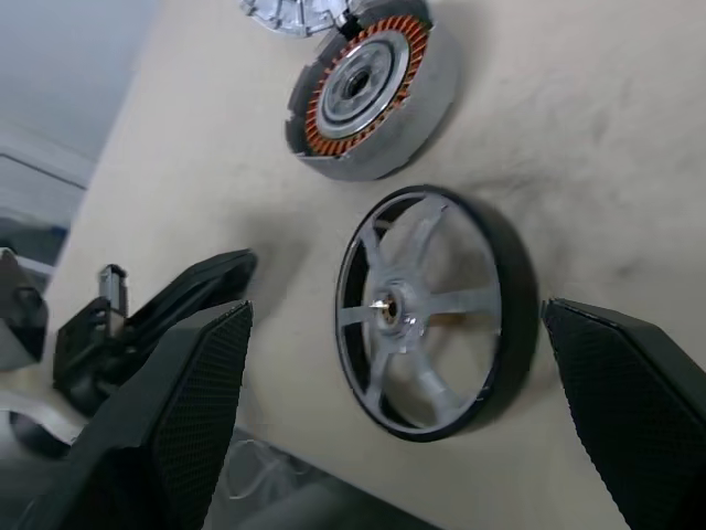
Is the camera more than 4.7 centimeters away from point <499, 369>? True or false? true
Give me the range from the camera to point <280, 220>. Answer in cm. 25.7 centimeters
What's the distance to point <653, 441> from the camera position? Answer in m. 0.066 meters
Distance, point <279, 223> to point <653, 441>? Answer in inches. 8.5 inches
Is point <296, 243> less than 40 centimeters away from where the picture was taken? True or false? true
